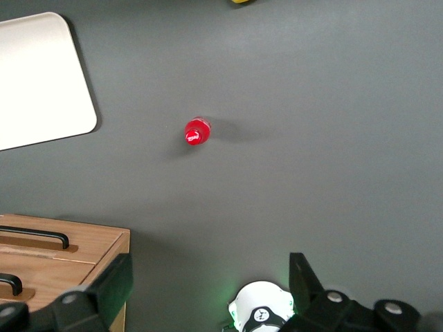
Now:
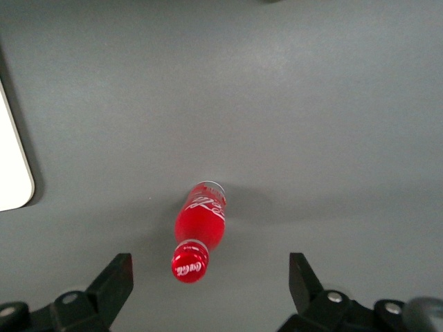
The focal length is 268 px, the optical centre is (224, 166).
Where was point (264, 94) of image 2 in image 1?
[233, 63]
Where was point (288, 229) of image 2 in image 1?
[249, 145]
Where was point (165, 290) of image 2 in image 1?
[176, 184]
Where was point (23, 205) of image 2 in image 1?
[90, 131]
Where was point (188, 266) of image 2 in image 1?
[193, 137]
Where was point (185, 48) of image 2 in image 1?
[186, 35]
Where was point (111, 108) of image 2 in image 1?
[143, 71]
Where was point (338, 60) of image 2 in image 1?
[276, 43]
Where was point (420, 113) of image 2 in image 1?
[325, 74]
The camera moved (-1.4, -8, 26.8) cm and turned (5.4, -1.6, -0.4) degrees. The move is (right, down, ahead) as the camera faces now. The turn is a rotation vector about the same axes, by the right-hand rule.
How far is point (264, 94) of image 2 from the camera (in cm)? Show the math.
In image 1: (233, 63)
Lens distortion: small
With the camera's turn undone = (233, 63) rotated by (-5.4, 1.6, 0.4) degrees = (241, 91)
Parallax in x = 241 − 264 = -23 px
Pixels from centre = 241 − 224 = 17 px
Depth = (focal length × move right − pixels from centre × move ahead) ÷ parallax = (268 × (-1.4) − 17 × 26.8) ÷ (-23) = (-375.2 − 455.6) ÷ (-23) = -830.8 ÷ (-23) = 36.1 cm
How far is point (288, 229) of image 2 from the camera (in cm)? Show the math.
In image 1: (249, 145)
Lens distortion: small
With the camera's turn undone = (249, 145) rotated by (-5.4, 1.6, 0.4) degrees = (257, 170)
Parallax in y = 170 − 229 = -59 px
Pixels from centre = 170 − 166 = 4 px
Depth = (focal length × move down − pixels from centre × move ahead) ÷ parallax = (268 × (-8) − 4 × 26.8) ÷ (-59) = (-2144 − 107.2) ÷ (-59) = -2251.2 ÷ (-59) = 38.2 cm
